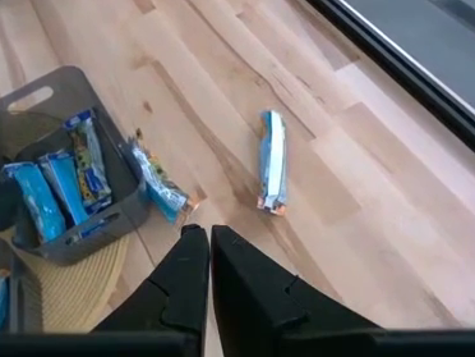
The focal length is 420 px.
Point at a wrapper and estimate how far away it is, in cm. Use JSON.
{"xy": [273, 142], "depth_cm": 44.9}
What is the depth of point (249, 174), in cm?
47.0
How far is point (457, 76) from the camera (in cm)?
150.7
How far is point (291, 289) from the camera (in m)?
0.071
